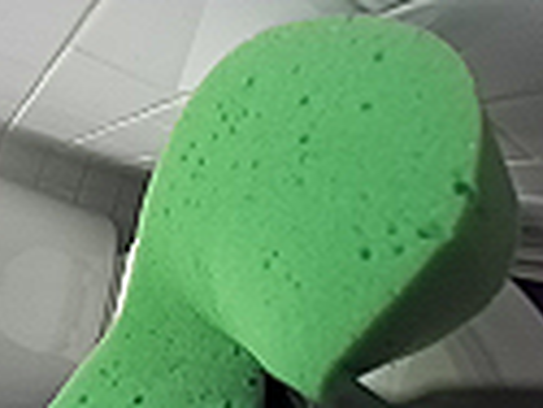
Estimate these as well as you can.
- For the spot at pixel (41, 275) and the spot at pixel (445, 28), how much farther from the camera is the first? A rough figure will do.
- 40 cm
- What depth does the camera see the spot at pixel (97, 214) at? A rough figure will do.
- 62 cm
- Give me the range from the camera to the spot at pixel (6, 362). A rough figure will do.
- 50 cm
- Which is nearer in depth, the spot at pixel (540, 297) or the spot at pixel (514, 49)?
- The spot at pixel (514, 49)
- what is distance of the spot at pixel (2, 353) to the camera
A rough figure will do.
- 49 cm
